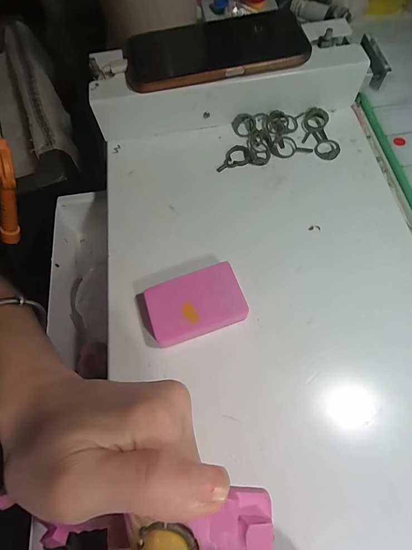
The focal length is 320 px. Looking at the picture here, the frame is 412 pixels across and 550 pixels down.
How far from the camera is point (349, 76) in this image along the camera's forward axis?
11.46 inches

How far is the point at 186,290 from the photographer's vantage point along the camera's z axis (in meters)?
0.230

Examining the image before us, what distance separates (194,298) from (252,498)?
0.431ft

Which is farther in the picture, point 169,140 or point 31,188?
point 31,188

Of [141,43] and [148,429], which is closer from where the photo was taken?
[148,429]

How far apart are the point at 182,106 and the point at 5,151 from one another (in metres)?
0.201

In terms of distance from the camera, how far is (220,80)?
10.98 inches

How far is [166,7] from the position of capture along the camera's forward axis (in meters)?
0.408

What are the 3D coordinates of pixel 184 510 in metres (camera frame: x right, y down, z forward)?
(-0.007, 0.078, 0.104)

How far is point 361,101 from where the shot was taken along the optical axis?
0.318 metres

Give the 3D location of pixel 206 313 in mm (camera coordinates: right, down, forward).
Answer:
(1, 27, 220)

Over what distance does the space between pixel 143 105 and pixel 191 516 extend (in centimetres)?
30.1

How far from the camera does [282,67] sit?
281mm

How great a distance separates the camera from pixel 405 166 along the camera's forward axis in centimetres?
28.1

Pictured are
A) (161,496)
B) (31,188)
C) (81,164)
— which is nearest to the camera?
(161,496)

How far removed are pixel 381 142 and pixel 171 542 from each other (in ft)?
1.117

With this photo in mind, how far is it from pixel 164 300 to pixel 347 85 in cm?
26.7

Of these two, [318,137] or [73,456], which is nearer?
[73,456]

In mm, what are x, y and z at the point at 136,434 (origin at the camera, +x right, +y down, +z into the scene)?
(-26, 59, 117)

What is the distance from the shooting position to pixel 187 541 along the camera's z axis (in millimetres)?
110

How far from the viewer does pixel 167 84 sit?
0.272 metres

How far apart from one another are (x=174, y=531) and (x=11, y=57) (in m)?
0.720

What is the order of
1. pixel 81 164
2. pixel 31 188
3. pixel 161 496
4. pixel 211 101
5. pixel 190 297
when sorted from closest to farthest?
1. pixel 161 496
2. pixel 190 297
3. pixel 211 101
4. pixel 31 188
5. pixel 81 164
